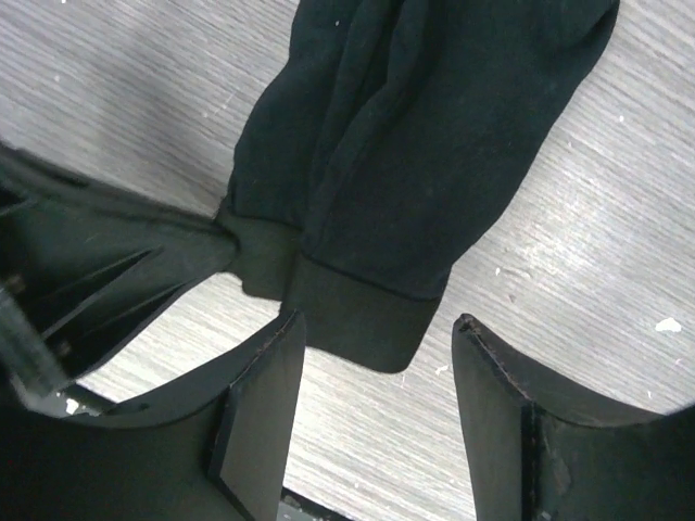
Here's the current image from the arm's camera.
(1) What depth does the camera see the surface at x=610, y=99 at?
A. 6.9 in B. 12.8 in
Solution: A
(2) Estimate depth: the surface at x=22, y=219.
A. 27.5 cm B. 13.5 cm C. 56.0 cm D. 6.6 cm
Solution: B
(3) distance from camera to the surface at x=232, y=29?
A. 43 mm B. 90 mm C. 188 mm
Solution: C
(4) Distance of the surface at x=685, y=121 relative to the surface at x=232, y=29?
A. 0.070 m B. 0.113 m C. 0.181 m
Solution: C
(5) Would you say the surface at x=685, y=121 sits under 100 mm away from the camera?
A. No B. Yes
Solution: A
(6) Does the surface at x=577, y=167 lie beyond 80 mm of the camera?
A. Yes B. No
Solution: A
